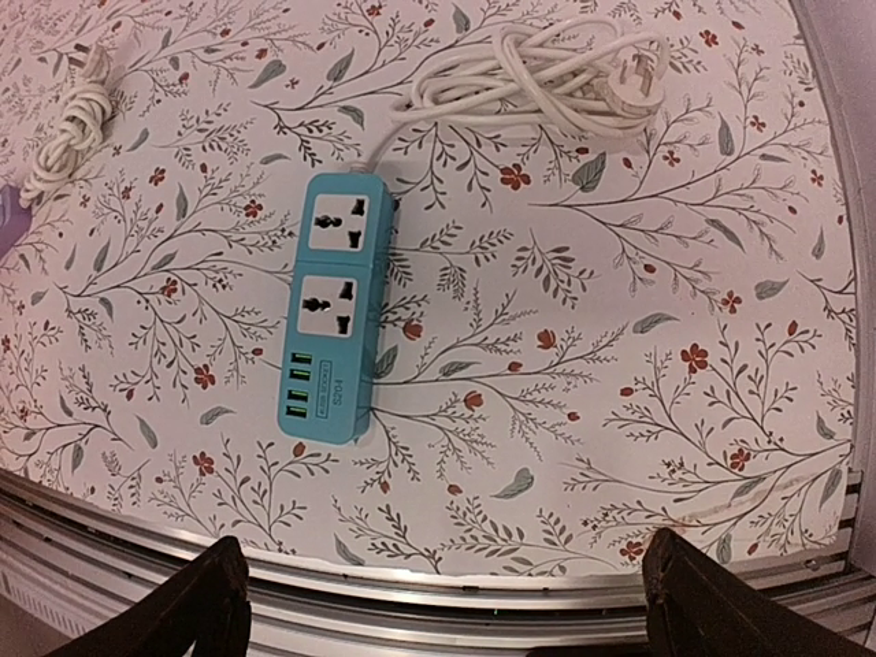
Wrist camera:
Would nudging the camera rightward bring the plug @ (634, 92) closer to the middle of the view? yes
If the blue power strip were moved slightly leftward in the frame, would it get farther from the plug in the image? yes
